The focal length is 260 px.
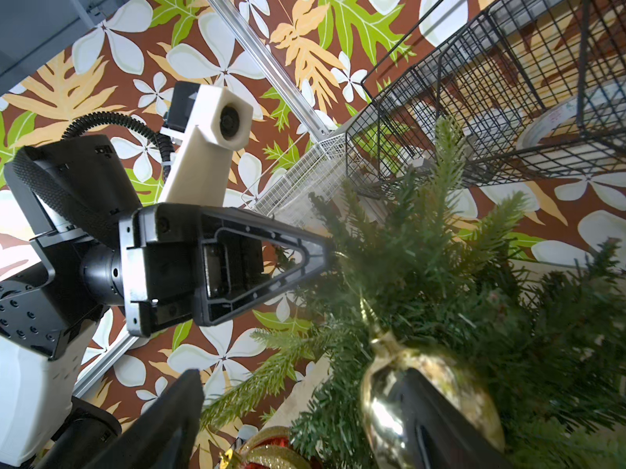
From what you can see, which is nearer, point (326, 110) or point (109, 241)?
point (109, 241)

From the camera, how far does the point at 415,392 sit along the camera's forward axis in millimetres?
82

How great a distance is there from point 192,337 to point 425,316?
2.213 feet

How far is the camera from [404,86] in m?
0.409

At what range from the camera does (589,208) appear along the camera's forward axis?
1.278 feet

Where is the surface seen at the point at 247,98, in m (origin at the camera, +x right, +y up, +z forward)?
(-0.175, 0.340, 0.694)

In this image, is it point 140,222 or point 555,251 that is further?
point 555,251

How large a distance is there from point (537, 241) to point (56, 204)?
661 mm

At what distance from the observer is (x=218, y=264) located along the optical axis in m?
0.152

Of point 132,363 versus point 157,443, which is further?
point 132,363

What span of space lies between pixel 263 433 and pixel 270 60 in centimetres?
74.4

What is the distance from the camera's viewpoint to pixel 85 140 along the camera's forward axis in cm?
16.8

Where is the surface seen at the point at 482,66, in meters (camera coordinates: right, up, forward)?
(0.210, 0.196, 0.339)

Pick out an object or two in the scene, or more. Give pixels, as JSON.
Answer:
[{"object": "gold bauble", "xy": [382, 396]}]

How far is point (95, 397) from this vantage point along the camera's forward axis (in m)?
0.612

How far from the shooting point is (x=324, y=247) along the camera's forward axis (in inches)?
5.44

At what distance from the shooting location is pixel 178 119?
16.4 cm

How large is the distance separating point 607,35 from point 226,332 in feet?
2.631
